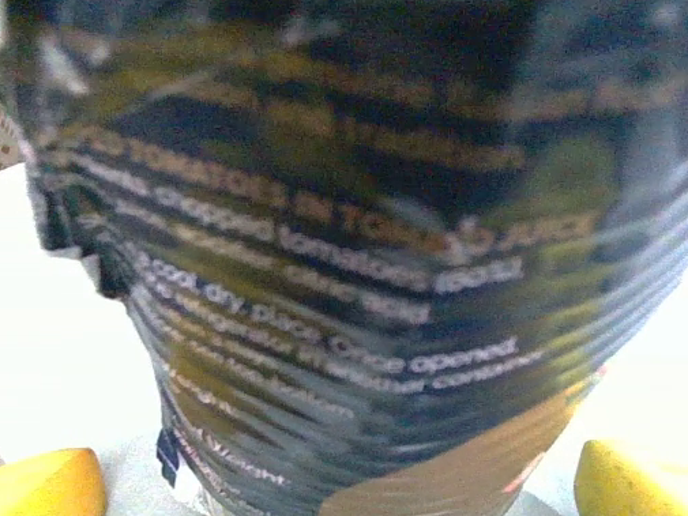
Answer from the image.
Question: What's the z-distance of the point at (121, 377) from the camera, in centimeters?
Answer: Roughly 11 centimeters from the viewpoint.

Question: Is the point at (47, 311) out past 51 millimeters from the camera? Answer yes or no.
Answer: yes

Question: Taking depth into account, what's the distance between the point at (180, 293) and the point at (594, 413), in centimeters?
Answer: roughly 10 centimeters

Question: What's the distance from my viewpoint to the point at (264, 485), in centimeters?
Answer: 6 centimeters from the camera.

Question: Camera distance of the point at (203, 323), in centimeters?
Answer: About 5 centimeters from the camera.

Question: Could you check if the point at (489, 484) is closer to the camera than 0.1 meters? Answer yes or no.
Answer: yes

